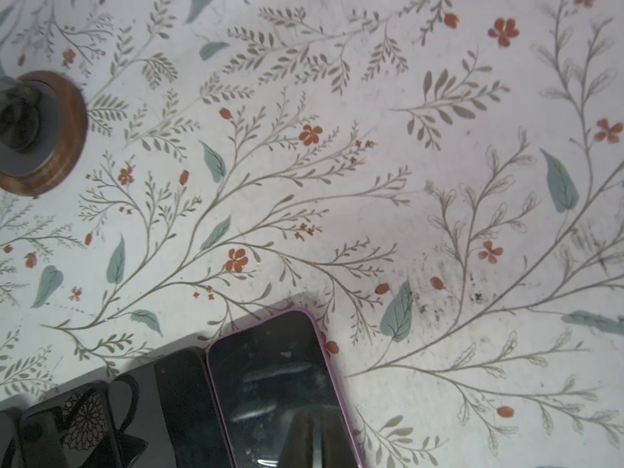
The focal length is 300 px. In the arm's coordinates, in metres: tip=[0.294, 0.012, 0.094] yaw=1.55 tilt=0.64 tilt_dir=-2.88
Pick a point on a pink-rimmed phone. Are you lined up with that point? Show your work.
Pink-rimmed phone: pixel (277, 393)
Going straight down, the gripper lands at: (344, 371)
Offset right in the picture ≈ -0.038 m
Offset up in the picture ≈ -0.011 m
Picture right, in the arm's axes = (cos(yaw), sin(yaw)) = (cos(1.55), sin(1.55)) = (0.021, 1.000)
Picture up, in the arm's axes = (-sin(yaw), cos(yaw)) = (-1.000, 0.021)
Move = offset right · picture right + offset up · picture up = -0.038 · (0.021, 1.000) + (-0.011) · (-1.000, 0.021) = (0.010, -0.038) m
Target = tip + move = (0.294, 0.012) + (0.010, -0.038) = (0.304, -0.026) m
Length of the move = √(0.010² + (-0.038)²) = 0.039 m
Lined up (within 0.02 m)? 0.039 ≥ 0.02, so no
